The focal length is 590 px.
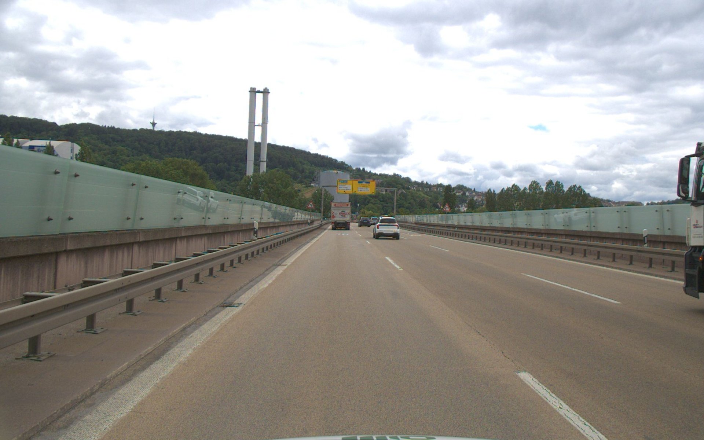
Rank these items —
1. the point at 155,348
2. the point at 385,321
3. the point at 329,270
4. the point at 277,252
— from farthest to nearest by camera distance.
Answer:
the point at 277,252 > the point at 329,270 > the point at 385,321 > the point at 155,348

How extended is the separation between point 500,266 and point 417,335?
13.1 m

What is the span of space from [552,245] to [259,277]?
17.4 meters

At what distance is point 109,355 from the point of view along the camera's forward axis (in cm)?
622

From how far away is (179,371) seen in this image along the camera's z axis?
5.89 m

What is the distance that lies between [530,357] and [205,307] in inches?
211

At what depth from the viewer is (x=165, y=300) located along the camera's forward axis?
9.96 m

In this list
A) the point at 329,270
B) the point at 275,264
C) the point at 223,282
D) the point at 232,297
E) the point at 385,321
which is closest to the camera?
the point at 385,321

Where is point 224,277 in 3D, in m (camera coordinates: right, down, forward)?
(-3.20, 1.40, 14.19)

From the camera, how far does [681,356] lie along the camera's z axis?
6948 millimetres

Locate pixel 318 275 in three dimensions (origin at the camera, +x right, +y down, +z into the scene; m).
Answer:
(-1.07, 1.54, 16.22)

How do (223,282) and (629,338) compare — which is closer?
(629,338)

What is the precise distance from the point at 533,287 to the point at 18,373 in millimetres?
11330

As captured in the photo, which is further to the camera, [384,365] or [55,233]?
[55,233]

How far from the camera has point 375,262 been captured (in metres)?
21.5

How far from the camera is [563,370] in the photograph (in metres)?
6.17

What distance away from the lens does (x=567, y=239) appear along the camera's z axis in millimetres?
29480

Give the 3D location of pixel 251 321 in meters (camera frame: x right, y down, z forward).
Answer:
(-1.57, 1.48, 8.76)

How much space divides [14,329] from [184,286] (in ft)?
20.9

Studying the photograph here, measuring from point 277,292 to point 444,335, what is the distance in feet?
16.7

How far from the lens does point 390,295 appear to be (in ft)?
40.0

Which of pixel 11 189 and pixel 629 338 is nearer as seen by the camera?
pixel 11 189

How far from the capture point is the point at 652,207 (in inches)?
837
